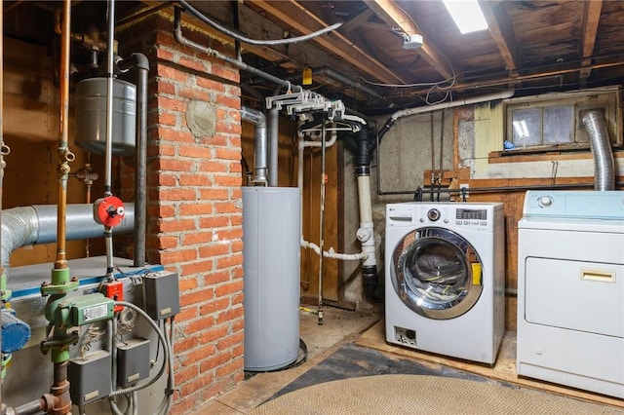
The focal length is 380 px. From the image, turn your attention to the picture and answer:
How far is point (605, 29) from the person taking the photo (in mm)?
2314

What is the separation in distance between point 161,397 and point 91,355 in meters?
0.43

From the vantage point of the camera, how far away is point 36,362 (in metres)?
1.18

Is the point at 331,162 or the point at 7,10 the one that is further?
the point at 331,162

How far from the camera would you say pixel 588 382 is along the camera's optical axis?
7.02ft

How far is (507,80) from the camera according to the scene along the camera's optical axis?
2.87 meters

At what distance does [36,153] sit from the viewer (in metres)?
2.11

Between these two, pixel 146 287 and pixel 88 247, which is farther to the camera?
pixel 88 247

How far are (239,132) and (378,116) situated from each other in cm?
193

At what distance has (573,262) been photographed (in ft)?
7.13

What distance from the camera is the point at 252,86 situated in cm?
276

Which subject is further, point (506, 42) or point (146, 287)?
point (506, 42)

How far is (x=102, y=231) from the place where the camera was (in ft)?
5.11

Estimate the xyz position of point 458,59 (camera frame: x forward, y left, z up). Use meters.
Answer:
(2.81, -1.10, 1.11)

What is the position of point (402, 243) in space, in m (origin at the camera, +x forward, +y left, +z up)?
(2.75, -0.66, -0.26)

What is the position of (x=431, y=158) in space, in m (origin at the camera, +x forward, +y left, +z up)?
(3.44, -1.09, 0.45)

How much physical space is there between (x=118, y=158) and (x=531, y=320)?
2.62 metres

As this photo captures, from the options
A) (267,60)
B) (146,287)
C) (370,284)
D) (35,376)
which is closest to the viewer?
(35,376)

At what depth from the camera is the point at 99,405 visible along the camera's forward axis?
4.36ft

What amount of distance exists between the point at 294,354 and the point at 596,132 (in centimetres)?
262

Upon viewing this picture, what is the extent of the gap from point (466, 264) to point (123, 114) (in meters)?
2.21

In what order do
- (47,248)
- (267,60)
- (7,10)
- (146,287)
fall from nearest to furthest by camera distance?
(146,287) < (7,10) < (47,248) < (267,60)

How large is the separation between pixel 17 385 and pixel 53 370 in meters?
0.09
